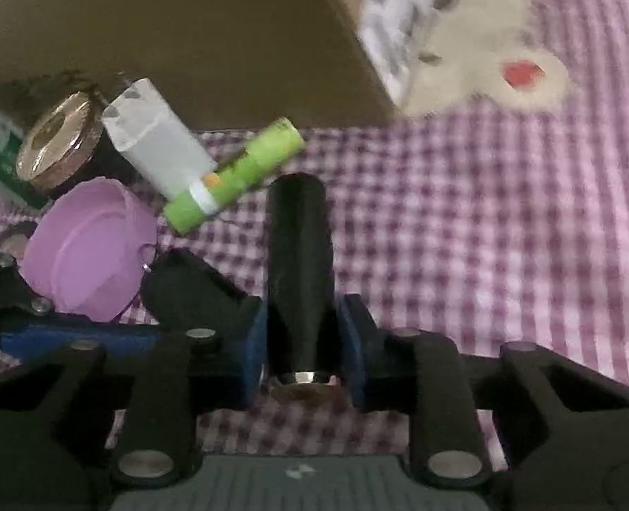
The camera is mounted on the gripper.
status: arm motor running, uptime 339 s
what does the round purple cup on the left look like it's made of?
probably plastic
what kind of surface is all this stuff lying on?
it's lying on a purple and white checkered cloth.
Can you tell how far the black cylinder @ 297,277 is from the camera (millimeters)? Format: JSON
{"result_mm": 152}
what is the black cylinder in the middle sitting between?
it's between the two jaws of the gripper.
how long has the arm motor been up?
339 s
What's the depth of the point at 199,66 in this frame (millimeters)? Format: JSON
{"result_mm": 238}
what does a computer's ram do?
holds data temporarily while programs run
